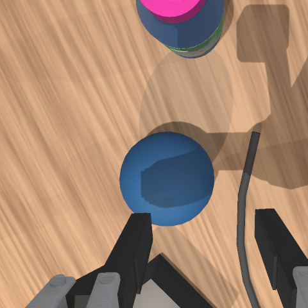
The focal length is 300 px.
- How far does the arm still need to advance before the fingertips are even with the ball located at (167, 178), in inches? A rough figure will do.
- 2 inches.
- What move in the plane perpendicular to the gripper's axis makes the tool tip face the bottle located at (183, 24) head-on, in inches? A rough figure will do.
- Left: 0 inches and up: 3 inches.
- How far is the bottle located at (183, 24) in front of your fingers, counting only the direction they point, in inches? A rough figure will do.
- 1 inch.
